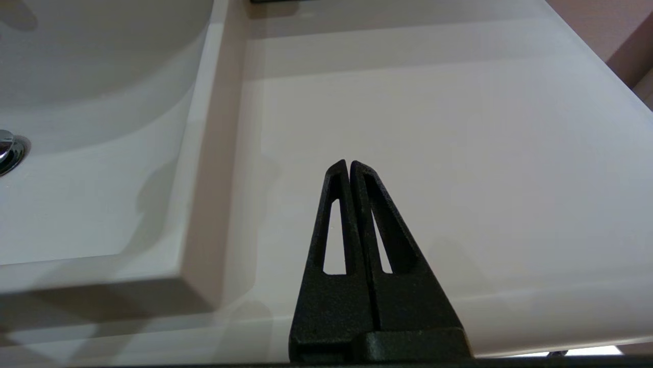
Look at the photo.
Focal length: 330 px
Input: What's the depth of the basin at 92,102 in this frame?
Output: 0.409 metres.
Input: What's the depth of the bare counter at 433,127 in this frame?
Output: 0.302 metres.
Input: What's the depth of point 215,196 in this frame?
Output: 0.236 metres.
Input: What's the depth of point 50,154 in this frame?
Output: 0.362 metres.
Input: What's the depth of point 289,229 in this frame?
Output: 0.250 metres.
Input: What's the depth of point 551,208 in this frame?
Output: 0.249 metres.
